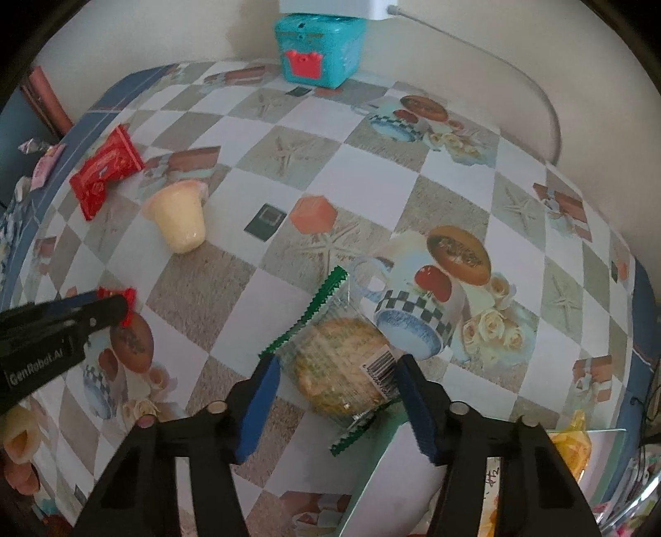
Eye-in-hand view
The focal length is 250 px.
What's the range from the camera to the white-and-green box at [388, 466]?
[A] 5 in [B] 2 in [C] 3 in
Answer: A
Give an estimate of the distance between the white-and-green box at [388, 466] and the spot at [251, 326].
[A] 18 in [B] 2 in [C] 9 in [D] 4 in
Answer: D
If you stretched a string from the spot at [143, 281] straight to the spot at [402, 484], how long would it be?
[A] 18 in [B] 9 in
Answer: B
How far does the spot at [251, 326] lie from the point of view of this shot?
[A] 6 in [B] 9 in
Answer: A
